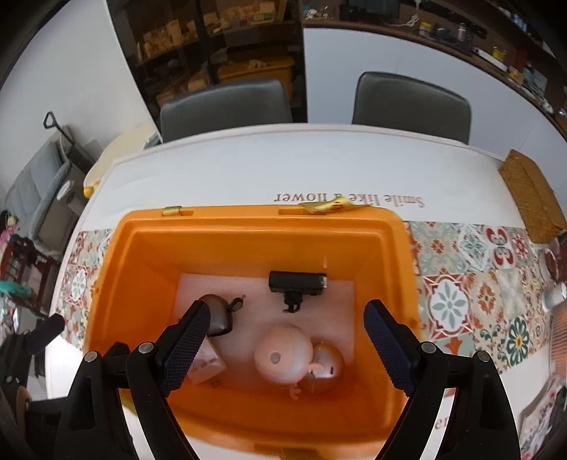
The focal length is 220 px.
Where in the image do you see a desk, and how far from the camera (in inches)?
(x=247, y=170), 16.6 inches
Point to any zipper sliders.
I can't see the zipper sliders here.
